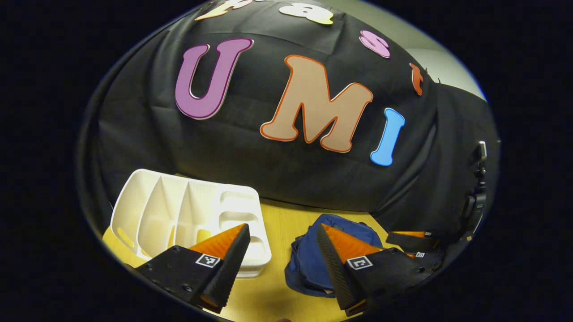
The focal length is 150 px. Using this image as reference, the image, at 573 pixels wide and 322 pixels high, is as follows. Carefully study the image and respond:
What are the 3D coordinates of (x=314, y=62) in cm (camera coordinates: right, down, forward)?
(8.2, -33.5, 31.0)

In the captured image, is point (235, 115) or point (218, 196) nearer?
point (218, 196)

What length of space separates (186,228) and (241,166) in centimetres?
30.3

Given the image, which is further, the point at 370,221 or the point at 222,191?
the point at 370,221

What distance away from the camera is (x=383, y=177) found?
622mm

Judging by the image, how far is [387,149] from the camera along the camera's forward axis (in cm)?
54.0

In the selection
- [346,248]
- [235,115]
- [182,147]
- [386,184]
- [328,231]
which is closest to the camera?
[346,248]

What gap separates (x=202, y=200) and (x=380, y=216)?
107.0 cm

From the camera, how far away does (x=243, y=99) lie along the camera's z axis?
36.5 cm

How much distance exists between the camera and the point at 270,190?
1.817 ft

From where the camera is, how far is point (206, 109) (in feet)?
1.133

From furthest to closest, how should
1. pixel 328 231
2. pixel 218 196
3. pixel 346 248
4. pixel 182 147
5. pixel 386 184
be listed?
pixel 386 184
pixel 182 147
pixel 218 196
pixel 328 231
pixel 346 248

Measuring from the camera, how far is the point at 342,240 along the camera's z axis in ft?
0.335

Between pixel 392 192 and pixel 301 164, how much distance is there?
66.0 cm

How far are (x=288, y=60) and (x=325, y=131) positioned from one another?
284 millimetres

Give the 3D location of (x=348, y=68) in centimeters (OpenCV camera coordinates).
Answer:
(20.8, -36.5, 34.6)

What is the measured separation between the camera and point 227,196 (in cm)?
31.9

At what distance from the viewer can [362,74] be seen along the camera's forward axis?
0.362 m

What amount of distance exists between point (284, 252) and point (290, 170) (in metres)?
0.324

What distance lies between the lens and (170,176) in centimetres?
27.6

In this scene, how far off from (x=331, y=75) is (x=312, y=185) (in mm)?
462

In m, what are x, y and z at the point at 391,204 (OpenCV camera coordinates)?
(0.716, 0.312, 0.742)

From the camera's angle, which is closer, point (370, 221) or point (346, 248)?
point (346, 248)
